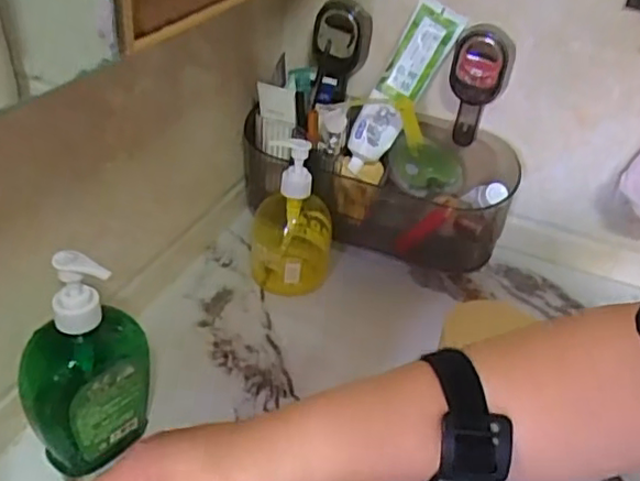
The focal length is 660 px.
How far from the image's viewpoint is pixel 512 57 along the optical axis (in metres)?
0.68

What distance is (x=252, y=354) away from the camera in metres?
0.65

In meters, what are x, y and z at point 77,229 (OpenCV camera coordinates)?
(-0.200, -0.010, 0.556)

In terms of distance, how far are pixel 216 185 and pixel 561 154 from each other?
39.2 centimetres

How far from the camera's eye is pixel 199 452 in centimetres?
32.8

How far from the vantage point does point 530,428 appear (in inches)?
13.47

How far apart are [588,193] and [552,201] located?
0.136 feet

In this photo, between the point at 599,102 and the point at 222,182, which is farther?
the point at 222,182

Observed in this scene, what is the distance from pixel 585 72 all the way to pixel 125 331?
1.644 ft

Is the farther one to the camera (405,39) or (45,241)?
(405,39)

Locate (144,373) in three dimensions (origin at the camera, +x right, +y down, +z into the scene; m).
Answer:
(-0.138, 0.104, 0.532)

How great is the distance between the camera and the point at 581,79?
0.66m

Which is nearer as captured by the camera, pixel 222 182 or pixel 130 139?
pixel 130 139

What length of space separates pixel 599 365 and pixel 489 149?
436 mm

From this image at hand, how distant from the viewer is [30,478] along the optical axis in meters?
0.52

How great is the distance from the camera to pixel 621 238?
73.7 cm

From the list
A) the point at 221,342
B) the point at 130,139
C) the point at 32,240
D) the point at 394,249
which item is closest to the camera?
the point at 32,240

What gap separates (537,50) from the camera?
65.6 centimetres

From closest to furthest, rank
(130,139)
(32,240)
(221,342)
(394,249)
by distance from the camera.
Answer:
(32,240) < (130,139) < (221,342) < (394,249)

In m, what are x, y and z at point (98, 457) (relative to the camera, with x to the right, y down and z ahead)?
(-0.168, 0.165, 0.520)

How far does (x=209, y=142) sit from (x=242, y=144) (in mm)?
70

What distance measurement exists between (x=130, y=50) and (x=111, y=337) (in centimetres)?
23.7

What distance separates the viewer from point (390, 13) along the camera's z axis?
0.72 m
